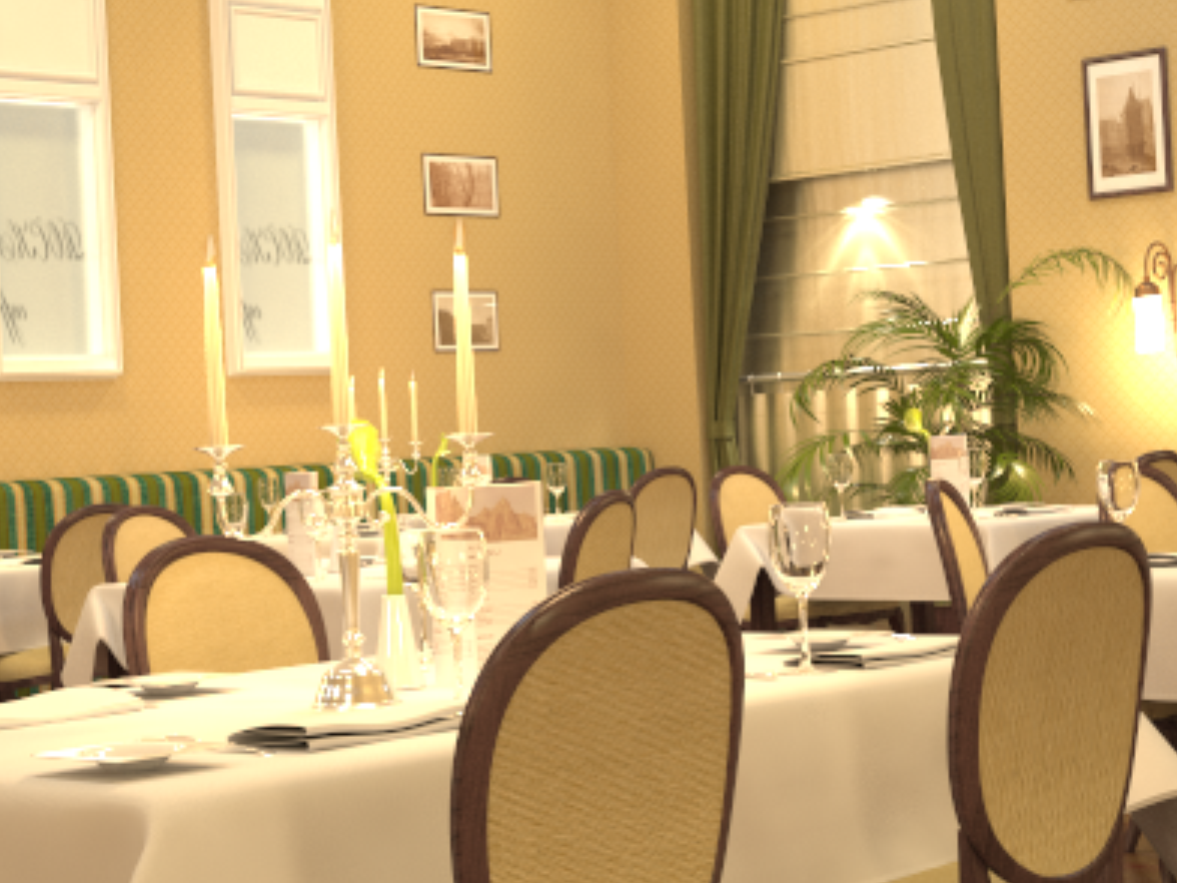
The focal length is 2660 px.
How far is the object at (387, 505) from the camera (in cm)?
370.0
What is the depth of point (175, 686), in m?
3.742
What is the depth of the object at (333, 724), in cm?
308.7
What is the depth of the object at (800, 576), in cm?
359.3
